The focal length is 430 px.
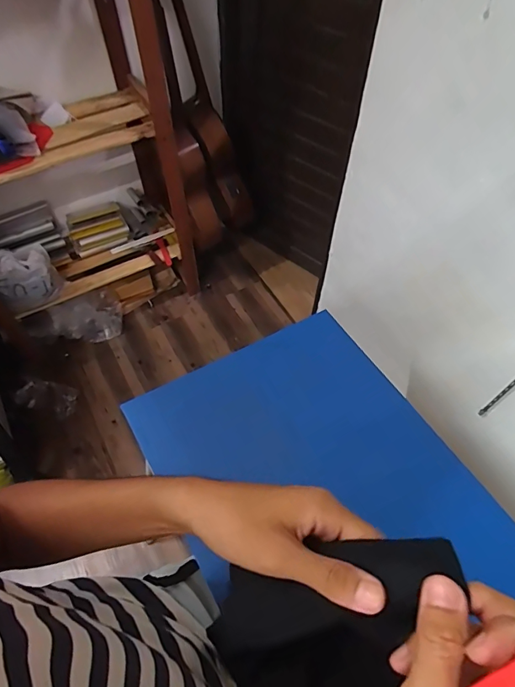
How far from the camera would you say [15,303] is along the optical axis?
1.542m

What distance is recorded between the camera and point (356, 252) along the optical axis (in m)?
1.381

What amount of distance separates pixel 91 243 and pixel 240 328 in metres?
0.720

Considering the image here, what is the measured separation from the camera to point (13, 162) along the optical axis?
1228 mm

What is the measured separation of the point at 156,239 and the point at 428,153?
3.794ft

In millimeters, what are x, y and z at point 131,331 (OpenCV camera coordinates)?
(-593, -51, 1970)

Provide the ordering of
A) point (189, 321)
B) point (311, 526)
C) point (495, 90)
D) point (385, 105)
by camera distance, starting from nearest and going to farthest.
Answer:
point (311, 526)
point (495, 90)
point (385, 105)
point (189, 321)

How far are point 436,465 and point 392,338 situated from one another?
51.1cm

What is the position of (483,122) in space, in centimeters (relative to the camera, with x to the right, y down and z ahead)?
(41.8, -40.6, 83.8)

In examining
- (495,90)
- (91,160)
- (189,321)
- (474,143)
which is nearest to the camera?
(495,90)

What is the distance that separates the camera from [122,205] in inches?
73.00

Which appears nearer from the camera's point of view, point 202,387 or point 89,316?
point 202,387

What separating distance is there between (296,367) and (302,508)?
2.159 feet

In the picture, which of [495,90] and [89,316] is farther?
[89,316]

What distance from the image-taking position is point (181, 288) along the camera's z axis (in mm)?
2077

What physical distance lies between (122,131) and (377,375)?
1.101 m

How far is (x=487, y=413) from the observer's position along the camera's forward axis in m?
1.089

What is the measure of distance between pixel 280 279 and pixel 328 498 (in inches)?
74.08

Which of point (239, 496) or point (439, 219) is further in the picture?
point (439, 219)

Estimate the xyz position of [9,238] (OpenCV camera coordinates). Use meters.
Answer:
(-0.963, -0.402, 1.630)

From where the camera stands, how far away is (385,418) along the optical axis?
93.9 centimetres

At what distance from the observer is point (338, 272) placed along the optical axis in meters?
1.494

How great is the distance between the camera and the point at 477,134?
2.876 feet
